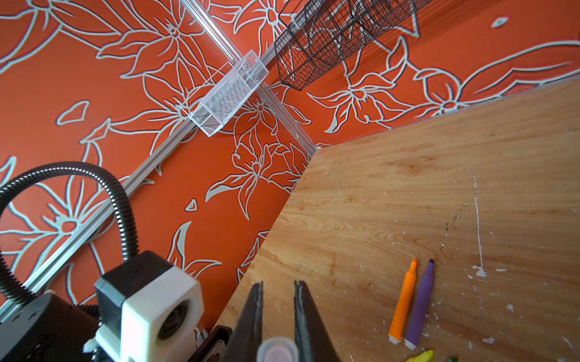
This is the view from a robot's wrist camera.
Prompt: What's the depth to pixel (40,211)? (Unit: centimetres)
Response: about 45.5 centimetres

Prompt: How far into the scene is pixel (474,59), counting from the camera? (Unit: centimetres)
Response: about 46.2 centimetres

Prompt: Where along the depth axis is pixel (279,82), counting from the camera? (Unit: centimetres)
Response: about 77.9 centimetres

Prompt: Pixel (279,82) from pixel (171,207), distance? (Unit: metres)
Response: about 0.548 metres

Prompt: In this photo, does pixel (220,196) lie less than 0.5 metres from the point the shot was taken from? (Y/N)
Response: N

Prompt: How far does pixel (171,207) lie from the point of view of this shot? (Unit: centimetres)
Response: about 61.5 centimetres

